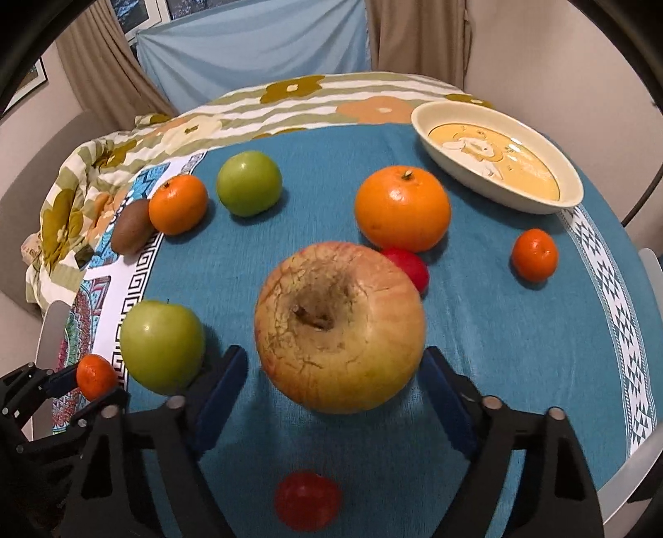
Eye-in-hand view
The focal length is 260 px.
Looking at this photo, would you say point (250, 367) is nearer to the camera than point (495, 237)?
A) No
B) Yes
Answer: B) Yes
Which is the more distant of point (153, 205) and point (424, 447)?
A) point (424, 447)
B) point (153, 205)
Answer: B) point (153, 205)
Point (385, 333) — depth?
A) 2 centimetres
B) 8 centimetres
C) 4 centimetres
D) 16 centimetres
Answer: B) 8 centimetres
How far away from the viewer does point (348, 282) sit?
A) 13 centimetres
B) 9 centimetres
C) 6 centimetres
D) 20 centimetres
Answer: B) 9 centimetres
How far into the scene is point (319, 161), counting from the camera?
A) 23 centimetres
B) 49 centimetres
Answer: A) 23 centimetres
